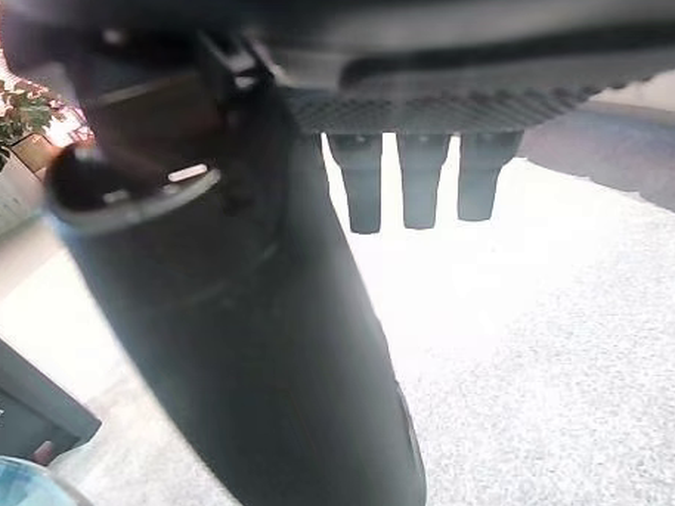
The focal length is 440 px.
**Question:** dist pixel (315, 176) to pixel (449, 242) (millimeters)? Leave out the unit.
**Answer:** 801

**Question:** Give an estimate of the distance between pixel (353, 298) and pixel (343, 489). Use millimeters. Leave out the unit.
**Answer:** 30

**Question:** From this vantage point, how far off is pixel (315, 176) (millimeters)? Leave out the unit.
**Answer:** 61

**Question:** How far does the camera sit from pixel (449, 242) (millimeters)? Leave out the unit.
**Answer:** 832

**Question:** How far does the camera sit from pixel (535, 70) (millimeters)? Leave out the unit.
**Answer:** 53

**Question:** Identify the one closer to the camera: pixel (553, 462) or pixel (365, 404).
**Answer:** pixel (365, 404)

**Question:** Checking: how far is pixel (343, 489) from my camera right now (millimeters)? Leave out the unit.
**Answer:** 68

